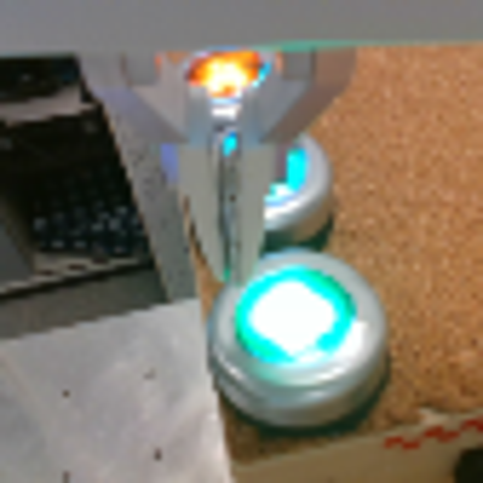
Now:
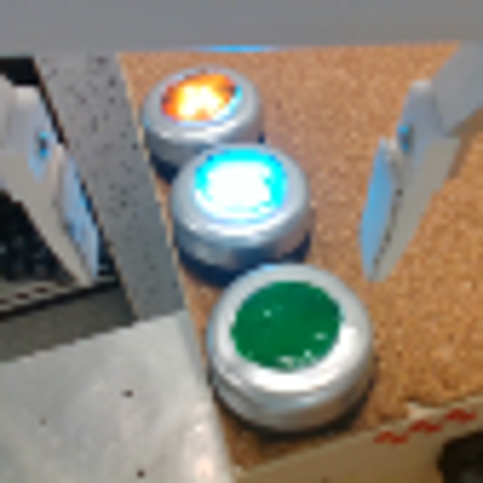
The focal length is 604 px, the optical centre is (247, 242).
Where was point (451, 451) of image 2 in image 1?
[468, 461]
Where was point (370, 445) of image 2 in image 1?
[378, 449]
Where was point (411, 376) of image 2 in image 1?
[426, 379]
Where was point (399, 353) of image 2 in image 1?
[417, 354]
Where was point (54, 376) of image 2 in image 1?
[79, 352]
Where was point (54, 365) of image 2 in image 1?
[80, 340]
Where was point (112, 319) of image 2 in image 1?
[146, 299]
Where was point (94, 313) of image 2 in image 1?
[128, 292]
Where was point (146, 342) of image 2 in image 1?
[171, 324]
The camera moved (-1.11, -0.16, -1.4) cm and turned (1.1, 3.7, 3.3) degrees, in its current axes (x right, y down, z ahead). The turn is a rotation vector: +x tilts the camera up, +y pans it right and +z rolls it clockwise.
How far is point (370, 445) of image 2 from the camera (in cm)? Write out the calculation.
Same point in image 1: (378, 449)
Lens distortion: small
Without the rotation = (378, 449) rotated by (-1.1, -3.7, -3.3) degrees = (350, 453)
Disparity in x = 350 - 370 = -20 px
Pixels from centre = 350 - 247 = 103 px
Depth = (focal length * move right - pixels from centre * move ahead) / disparity = (604 * (-1.11) - 103 * (-1.4)) / (-20) = (-670.44 - (-144.2)) / (-20) = -526.24 / (-20) = 26.3 cm
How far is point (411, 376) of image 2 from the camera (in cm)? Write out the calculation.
Same point in image 1: (426, 379)
Lens distortion: small
Without the rotation = (426, 379) rotated by (-1.1, -3.7, -3.3) degrees = (393, 379)
Disparity in x = 393 - 411 = -18 px
Pixels from centre = 393 - 247 = 146 px
Depth = (focal length * move right - pixels from centre * move ahead) / disparity = (604 * (-1.11) - 146 * (-1.4)) / (-18) = (-670.44 - (-204.4)) / (-18) = -466.04 / (-18) = 25.9 cm
